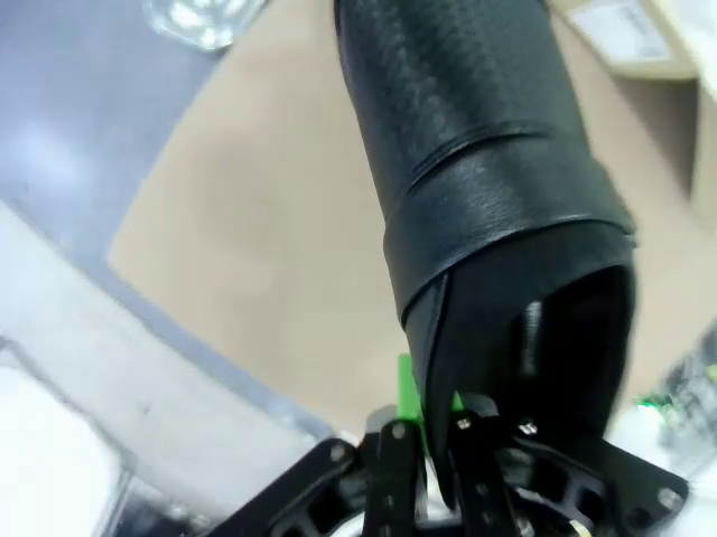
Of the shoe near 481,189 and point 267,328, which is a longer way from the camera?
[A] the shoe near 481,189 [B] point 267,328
B
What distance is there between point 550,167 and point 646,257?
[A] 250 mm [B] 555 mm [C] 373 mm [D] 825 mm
C
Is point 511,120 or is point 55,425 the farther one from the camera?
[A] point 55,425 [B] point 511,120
A
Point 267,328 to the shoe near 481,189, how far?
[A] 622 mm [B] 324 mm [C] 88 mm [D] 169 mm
B
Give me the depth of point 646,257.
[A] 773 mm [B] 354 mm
B
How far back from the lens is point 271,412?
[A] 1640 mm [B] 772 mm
A
